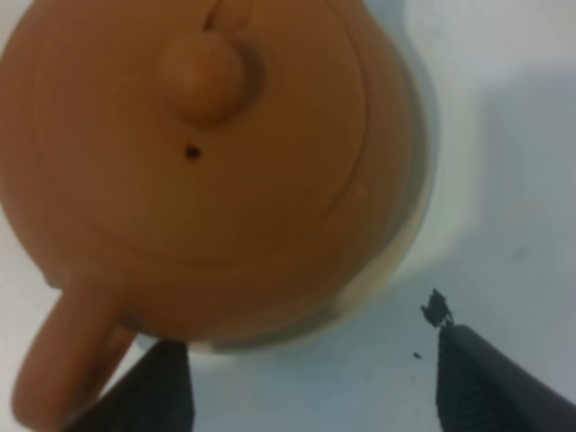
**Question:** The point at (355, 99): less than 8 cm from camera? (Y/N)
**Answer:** N

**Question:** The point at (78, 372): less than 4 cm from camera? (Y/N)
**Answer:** N

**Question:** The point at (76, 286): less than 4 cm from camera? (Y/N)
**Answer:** N

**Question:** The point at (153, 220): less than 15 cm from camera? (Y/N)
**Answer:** Y

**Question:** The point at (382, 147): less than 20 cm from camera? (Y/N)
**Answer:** Y

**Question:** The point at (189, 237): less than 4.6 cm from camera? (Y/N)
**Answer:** N

